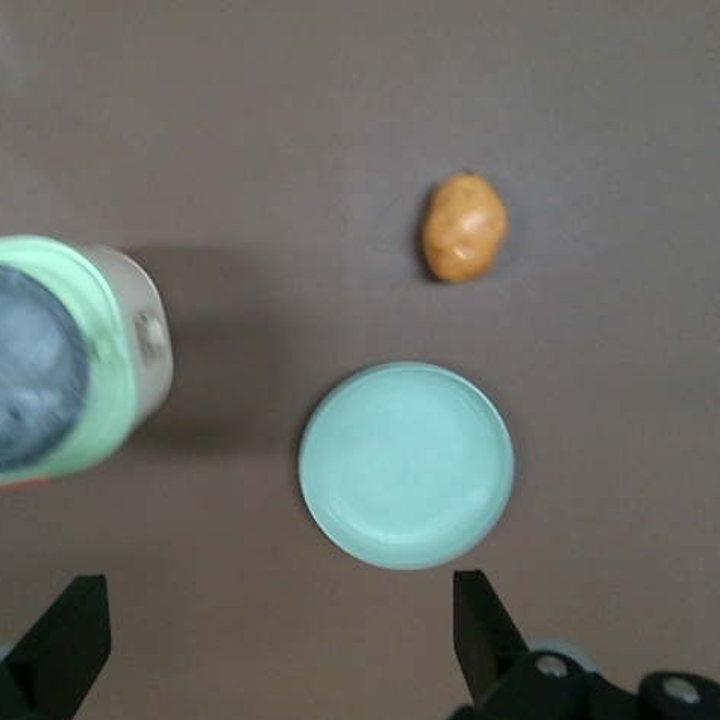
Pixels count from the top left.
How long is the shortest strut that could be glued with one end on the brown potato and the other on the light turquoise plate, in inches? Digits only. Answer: 3
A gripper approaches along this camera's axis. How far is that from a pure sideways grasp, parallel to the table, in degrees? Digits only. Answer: 81
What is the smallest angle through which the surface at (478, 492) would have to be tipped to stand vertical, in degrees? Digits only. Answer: 73
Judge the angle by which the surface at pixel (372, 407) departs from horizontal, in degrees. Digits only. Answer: 8
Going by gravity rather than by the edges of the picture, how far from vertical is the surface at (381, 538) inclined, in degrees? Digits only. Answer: 75
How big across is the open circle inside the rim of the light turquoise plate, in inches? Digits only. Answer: 7
